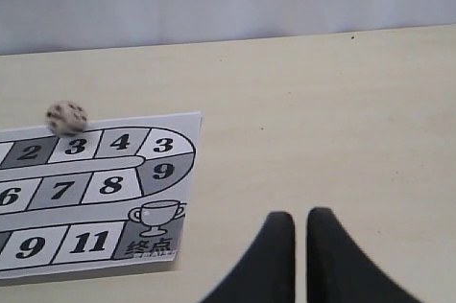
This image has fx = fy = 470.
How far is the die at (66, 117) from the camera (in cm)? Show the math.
Physical size ≈ 3.9 cm
Edges: (66, 101), (66, 136)
Apparent size = 136 - 101 = 35 px
Depth = focal length * physical size / apparent size = 470 * 3.9 / 35 = 52.4 cm
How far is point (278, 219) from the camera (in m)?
0.111
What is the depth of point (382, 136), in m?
0.466
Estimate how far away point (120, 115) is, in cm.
53.2
